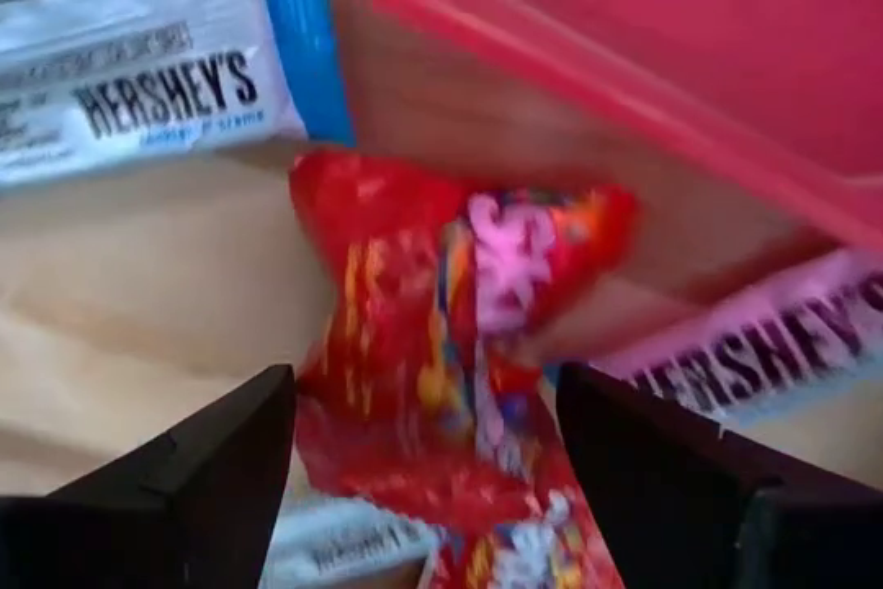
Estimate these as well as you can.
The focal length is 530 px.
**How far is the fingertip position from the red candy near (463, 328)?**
0.8 inches

